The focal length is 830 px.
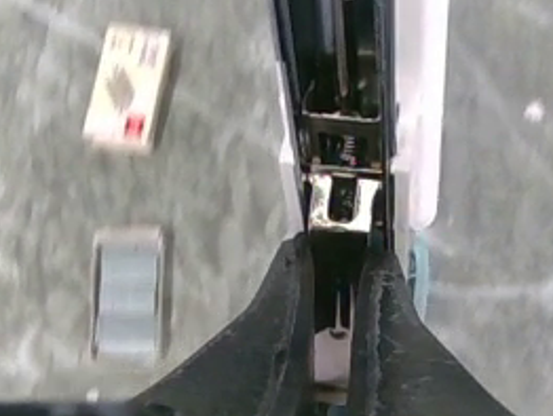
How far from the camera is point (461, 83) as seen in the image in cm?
39.7

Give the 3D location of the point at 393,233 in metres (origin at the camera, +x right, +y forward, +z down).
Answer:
(0.020, 0.139, 0.004)

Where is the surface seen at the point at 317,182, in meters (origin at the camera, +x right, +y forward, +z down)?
(0.007, 0.131, -0.004)

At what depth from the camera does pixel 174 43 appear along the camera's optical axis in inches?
16.27

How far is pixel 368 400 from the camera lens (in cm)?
8.3

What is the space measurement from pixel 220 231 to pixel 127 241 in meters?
0.042

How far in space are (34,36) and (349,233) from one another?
1.074 feet

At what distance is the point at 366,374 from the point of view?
0.292ft

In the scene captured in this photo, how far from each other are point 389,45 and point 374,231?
33mm

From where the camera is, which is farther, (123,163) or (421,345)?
(123,163)

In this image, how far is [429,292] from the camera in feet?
1.240

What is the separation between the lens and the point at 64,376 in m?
0.385

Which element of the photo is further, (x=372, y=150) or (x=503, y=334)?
(x=503, y=334)

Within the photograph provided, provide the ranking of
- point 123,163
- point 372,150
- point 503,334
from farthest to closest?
point 123,163 → point 503,334 → point 372,150

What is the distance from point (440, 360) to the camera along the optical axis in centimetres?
9.3

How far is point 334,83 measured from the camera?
11.9 centimetres

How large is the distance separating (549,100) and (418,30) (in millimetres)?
286

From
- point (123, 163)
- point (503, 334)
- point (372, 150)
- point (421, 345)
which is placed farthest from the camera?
point (123, 163)

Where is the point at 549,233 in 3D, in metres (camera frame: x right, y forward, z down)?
(0.129, 0.379, 0.012)

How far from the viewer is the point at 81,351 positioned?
1.269ft

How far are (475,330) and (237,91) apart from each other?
0.160 meters

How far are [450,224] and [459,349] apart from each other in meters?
0.057
